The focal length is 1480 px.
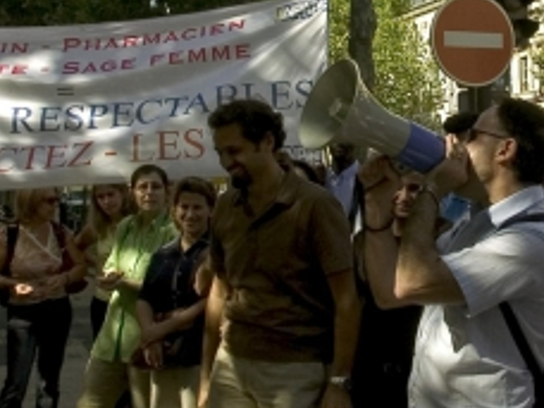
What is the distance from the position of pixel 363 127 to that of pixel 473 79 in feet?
16.3

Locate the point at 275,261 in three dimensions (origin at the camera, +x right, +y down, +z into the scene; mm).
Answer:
(14, 193, 5060)

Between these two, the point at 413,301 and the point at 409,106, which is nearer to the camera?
the point at 413,301

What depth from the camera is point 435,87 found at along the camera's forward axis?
2409 inches

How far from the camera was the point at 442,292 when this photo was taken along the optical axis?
3655mm

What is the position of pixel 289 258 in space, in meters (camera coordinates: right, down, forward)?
(0.06, 0.18, 5.06)

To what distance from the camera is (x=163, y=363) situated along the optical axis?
22.7 feet

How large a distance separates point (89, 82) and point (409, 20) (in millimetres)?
65191

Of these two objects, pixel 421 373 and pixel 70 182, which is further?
pixel 70 182

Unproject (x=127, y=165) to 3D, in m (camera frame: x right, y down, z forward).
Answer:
(-0.67, -0.18, 7.10)

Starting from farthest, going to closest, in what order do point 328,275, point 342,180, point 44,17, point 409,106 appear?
1. point 409,106
2. point 44,17
3. point 342,180
4. point 328,275

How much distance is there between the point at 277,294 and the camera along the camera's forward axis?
5063mm

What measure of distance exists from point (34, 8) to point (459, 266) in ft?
104

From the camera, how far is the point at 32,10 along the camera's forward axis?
3464 cm

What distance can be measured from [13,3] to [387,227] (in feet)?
104

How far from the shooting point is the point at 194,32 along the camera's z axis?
7321 mm

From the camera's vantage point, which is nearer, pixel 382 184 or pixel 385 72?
pixel 382 184

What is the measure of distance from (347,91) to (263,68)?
330cm

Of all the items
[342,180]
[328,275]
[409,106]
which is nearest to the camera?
[328,275]

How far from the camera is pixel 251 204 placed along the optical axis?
519 centimetres

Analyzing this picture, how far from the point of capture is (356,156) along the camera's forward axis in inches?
343

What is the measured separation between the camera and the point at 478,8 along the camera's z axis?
28.4ft

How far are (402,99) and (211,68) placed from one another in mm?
54373
